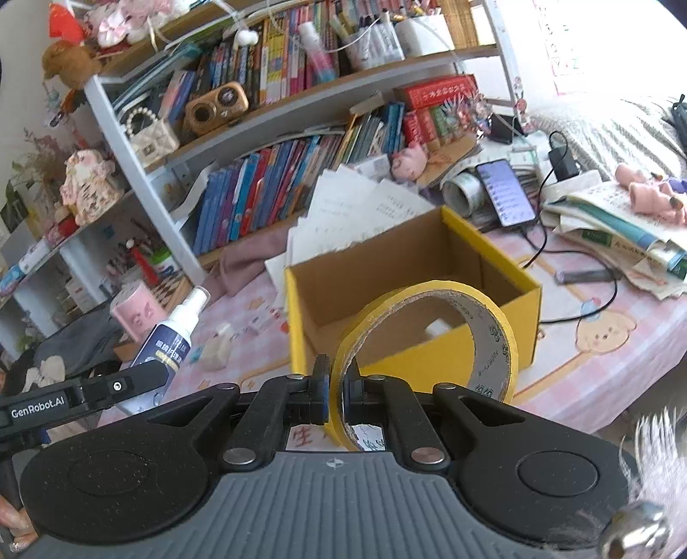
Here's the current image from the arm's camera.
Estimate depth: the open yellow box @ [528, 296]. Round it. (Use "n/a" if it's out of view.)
0.25 meters
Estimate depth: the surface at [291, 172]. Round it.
0.76 meters
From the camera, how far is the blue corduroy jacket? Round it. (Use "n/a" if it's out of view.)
n/a
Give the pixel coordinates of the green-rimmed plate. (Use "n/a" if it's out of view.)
n/a
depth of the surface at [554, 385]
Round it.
0.28 meters
